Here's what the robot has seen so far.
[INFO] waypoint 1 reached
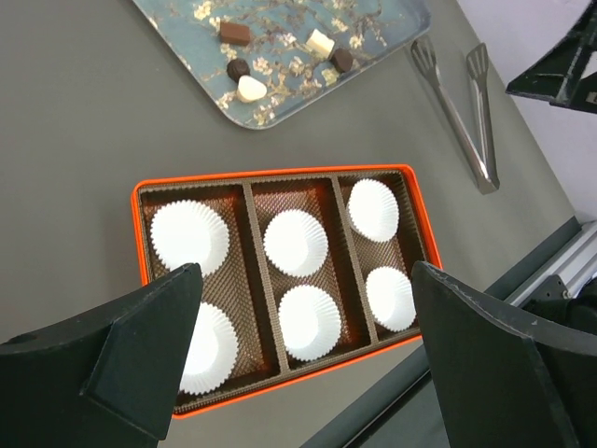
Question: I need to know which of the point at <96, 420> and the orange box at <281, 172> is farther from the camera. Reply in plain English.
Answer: As for the point at <96, 420> and the orange box at <281, 172>, the farther away is the orange box at <281, 172>.

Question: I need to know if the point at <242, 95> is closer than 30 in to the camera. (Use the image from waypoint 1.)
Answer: Yes

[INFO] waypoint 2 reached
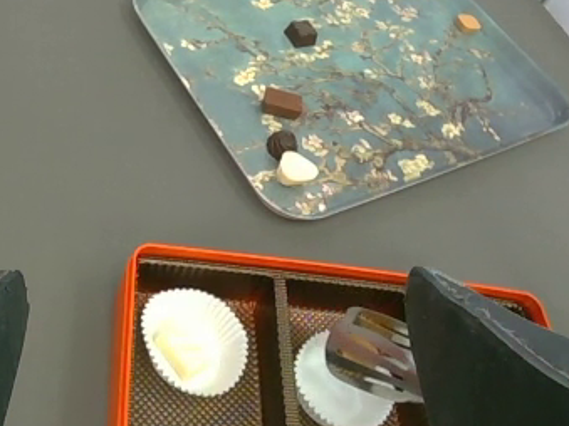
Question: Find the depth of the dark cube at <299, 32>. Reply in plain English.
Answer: The scene depth at the dark cube at <299, 32> is 27.0 in.

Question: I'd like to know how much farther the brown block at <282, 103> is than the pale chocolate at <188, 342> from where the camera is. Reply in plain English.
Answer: Measured from the camera, the brown block at <282, 103> sits behind the pale chocolate at <188, 342> by 6.8 in.

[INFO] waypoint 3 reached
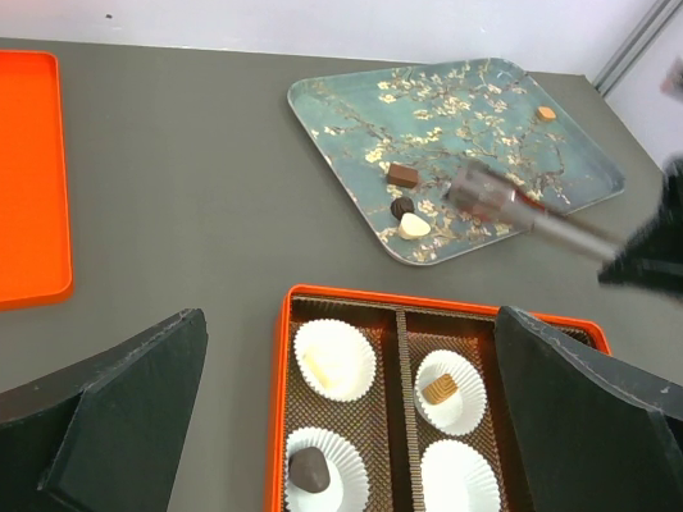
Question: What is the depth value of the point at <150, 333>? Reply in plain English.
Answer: The range from the camera to the point at <150, 333> is 4.7 in.

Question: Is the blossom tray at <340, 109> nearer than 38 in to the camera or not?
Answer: Yes

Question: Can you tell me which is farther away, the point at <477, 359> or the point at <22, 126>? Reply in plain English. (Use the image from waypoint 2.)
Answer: Between the point at <477, 359> and the point at <22, 126>, the one lying at greater depth is the point at <22, 126>.

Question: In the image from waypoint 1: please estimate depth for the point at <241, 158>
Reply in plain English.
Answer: The point at <241, 158> appears at a camera distance of 16.5 in.

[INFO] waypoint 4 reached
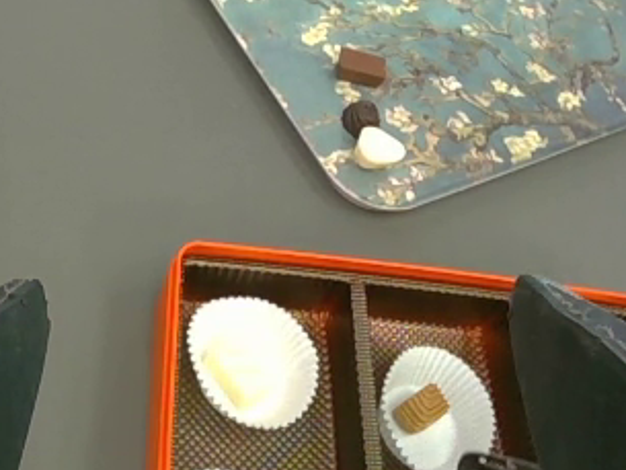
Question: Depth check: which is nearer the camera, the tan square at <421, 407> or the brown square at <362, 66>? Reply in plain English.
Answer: Out of the tan square at <421, 407> and the brown square at <362, 66>, closest to the camera is the tan square.

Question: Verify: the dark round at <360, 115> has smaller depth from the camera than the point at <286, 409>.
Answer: No

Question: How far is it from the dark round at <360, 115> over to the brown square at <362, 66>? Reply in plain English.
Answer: In the real scene, the dark round at <360, 115> and the brown square at <362, 66> are separated by 1.9 in, point to point.

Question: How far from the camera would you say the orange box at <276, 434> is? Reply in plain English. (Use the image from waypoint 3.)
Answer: Seen from the camera, the orange box at <276, 434> lies at a depth of 14.3 in.

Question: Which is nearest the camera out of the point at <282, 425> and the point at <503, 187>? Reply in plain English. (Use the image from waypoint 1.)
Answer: Of the point at <282, 425> and the point at <503, 187>, nearest the camera position is the point at <282, 425>.

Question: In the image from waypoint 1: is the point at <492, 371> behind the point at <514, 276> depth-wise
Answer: No

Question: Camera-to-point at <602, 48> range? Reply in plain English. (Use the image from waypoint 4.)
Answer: From the lens, the point at <602, 48> is about 29.0 in away.

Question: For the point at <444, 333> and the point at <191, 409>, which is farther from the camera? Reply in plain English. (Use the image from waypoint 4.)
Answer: Looking at the point at <444, 333> and the point at <191, 409>, the one further back is the point at <444, 333>.

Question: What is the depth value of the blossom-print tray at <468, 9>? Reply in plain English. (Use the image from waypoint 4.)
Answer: Along the camera's viewing axis, the blossom-print tray at <468, 9> is 27.7 in out.

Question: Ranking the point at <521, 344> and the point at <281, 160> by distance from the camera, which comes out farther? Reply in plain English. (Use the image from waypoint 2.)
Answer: Ranking the point at <521, 344> and the point at <281, 160> by depth, the farther comes out as the point at <281, 160>.

